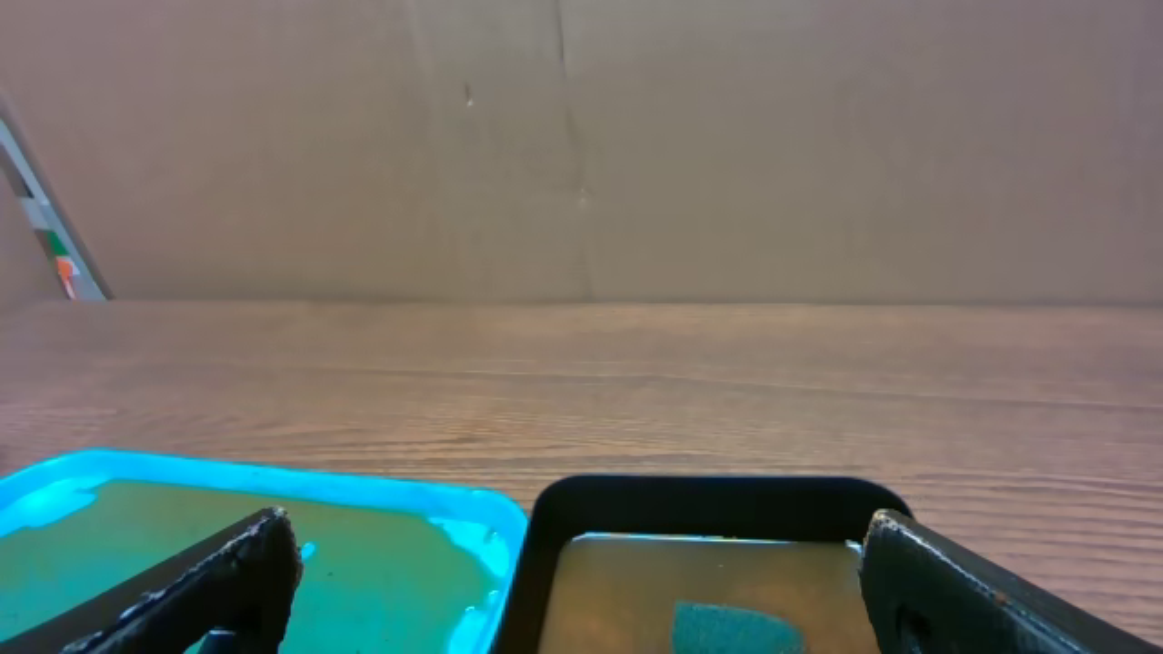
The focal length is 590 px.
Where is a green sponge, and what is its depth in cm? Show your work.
Pixel: (713, 627)
Edges: (673, 627), (795, 627)
Size in pixels = 795 - 673 = 122 px
True size ≈ 5.0 cm
Depth = focal length · true size / size in pixels = 590 · 5.0 / 122 = 24.2 cm
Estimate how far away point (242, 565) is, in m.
0.079
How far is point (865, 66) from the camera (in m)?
0.492
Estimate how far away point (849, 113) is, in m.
0.511
